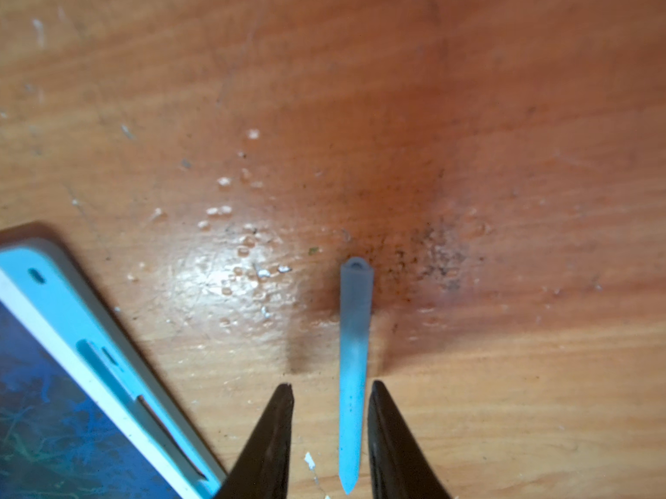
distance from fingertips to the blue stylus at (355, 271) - 4.5 cm
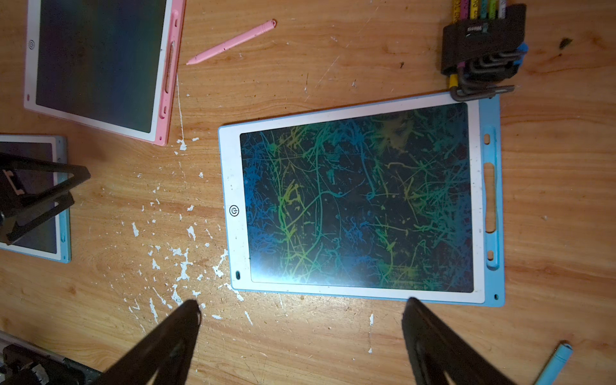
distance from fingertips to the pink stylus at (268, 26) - 26.6 cm
